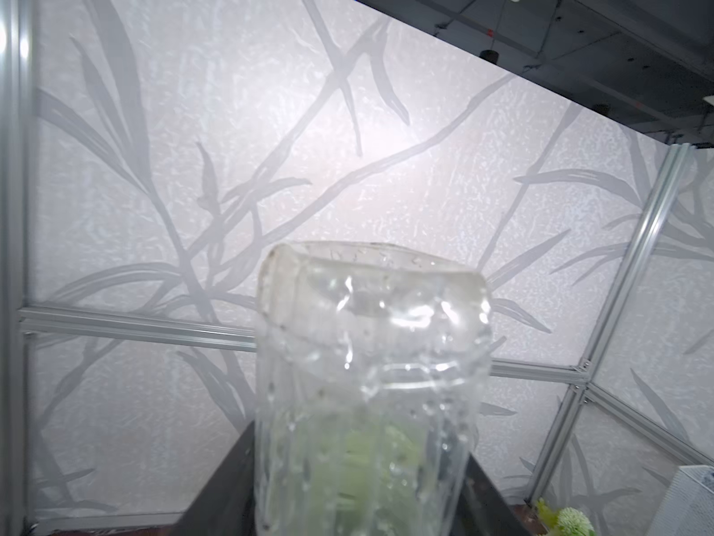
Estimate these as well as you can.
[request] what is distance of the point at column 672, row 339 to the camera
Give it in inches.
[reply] 27
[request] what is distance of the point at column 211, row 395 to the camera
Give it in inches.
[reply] 23
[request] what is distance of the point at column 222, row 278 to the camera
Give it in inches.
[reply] 21
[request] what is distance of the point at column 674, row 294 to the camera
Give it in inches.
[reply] 27
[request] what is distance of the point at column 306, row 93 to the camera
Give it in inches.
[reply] 19
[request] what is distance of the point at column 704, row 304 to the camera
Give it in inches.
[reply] 25
